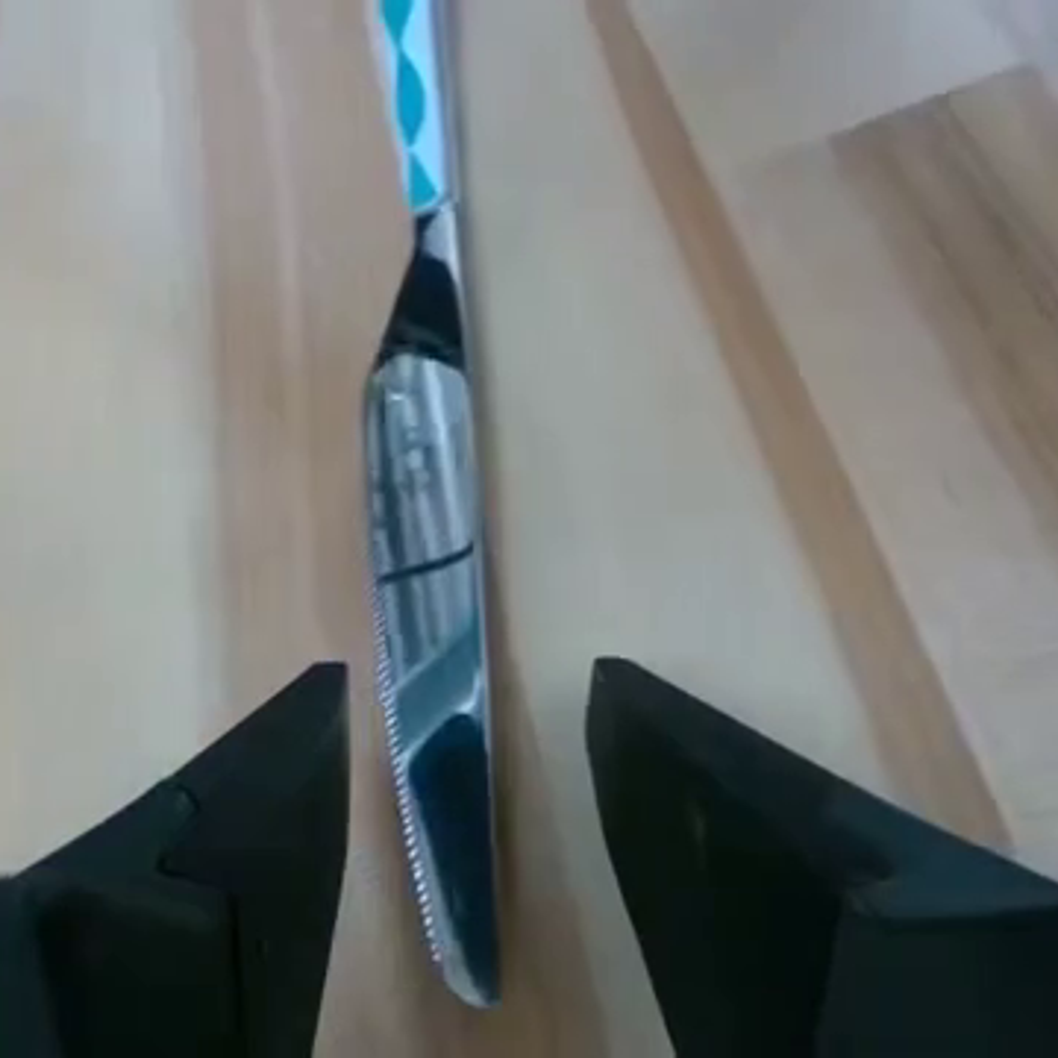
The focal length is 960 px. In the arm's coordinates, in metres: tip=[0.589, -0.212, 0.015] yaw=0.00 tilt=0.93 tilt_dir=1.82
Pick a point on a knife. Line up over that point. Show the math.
Knife: pixel (421, 559)
Spot straight below the gripper: (491, 721)
Offset right in the picture: about -0.007 m
Offset up in the picture: about 0.021 m
Picture right, in the arm's axes = (cos(yaw), sin(yaw)) = (cos(0.00), sin(0.00)) = (1.000, 0.000)
Picture up, in the arm's axes = (-sin(yaw), cos(yaw)) = (0.000, 1.000)
Move = offset right * picture right + offset up * picture up = -0.007 * (1.000, 0.000) + 0.021 * (0.000, 1.000) = (-0.007, 0.021) m
New position = tip + move = (0.589, -0.212) + (-0.007, 0.021) = (0.582, -0.191) m
Length of the move = sqrt((-0.007)^2 + 0.021^2) = 0.022 m
Lined up before moving (within 0.02 m)? 0.022 >= 0.02, so no
